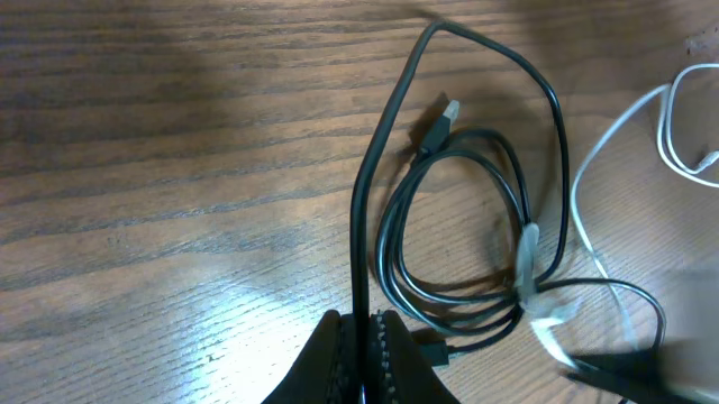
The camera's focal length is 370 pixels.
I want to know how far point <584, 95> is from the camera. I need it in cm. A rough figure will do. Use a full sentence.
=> The z-distance from the camera to point <584, 95> is 26 cm.
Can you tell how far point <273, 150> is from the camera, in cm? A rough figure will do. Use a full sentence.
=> The estimated depth of point <273, 150> from the camera is 16 cm.
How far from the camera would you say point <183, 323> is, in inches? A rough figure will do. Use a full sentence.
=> Relative to the camera, point <183, 323> sits at a depth of 6 in.
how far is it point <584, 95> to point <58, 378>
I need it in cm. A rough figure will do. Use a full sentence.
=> The Euclidean distance from point <584, 95> to point <58, 378> measures 33 cm.
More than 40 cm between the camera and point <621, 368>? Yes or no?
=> No.
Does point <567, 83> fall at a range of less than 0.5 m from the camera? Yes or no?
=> Yes.
